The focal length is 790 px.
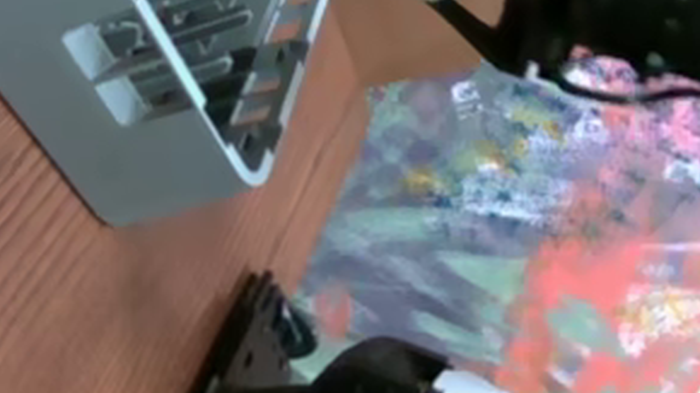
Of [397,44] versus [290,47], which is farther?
[397,44]

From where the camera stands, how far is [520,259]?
1.039 m

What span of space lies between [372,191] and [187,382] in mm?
552

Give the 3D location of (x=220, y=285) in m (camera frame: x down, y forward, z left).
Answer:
(0.067, 0.583, 0.097)

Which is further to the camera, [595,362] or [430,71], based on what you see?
[595,362]

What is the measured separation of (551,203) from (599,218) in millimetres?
62

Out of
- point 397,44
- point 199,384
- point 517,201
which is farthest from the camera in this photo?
point 517,201

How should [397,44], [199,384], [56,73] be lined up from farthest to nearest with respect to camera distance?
[397,44] > [199,384] > [56,73]

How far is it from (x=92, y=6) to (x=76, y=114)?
6.8 cm

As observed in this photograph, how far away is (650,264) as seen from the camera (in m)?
1.001

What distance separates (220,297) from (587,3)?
0.338m

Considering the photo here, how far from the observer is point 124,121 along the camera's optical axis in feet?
1.386

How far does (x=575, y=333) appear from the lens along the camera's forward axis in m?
1.074

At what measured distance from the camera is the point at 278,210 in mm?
693

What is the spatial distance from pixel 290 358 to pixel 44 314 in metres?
0.248

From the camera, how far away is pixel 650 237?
3.242ft

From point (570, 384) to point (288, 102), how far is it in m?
0.784

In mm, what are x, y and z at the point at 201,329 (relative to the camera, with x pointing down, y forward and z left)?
(94, 550, 106)

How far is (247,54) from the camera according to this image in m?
0.554

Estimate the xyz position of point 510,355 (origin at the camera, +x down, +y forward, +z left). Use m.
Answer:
(0.229, 1.124, -0.229)

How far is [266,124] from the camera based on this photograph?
1.621 ft

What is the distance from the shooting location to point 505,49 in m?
0.418

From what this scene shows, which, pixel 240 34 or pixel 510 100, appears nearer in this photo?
pixel 240 34
